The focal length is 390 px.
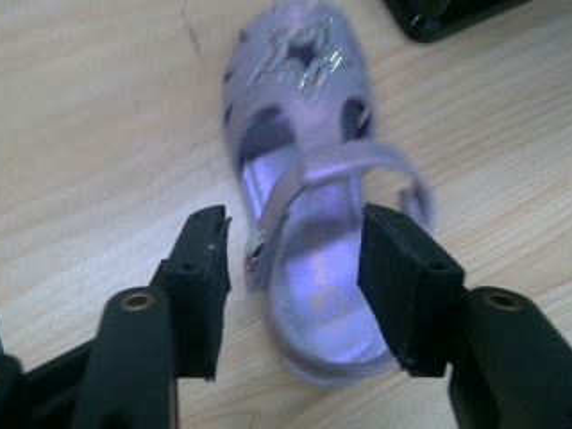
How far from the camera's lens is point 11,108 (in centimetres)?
20.7

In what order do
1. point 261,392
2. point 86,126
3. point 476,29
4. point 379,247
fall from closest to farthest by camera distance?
point 379,247, point 261,392, point 86,126, point 476,29

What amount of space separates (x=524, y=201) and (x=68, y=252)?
0.232m

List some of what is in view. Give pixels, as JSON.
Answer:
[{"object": "sandal", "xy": [290, 81]}]

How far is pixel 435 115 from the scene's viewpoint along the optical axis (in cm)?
21.3

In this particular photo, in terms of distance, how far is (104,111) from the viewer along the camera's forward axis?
20.8 cm

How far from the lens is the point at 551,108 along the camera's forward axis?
8.52 inches

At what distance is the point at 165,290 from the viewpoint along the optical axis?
0.073 m

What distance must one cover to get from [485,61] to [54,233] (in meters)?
0.249

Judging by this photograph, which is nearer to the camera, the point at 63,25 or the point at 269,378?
the point at 269,378

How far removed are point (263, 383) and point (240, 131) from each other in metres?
0.116

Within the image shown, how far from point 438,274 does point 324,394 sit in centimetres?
12.7

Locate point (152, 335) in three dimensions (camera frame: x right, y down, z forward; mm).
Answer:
(-21, 19, 60)

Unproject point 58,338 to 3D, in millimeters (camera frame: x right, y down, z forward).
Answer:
(-111, 61, 180)

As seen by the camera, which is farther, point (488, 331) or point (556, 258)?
point (556, 258)

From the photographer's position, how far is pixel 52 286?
0.186 m

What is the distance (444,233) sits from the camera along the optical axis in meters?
0.198

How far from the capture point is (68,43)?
0.711 feet
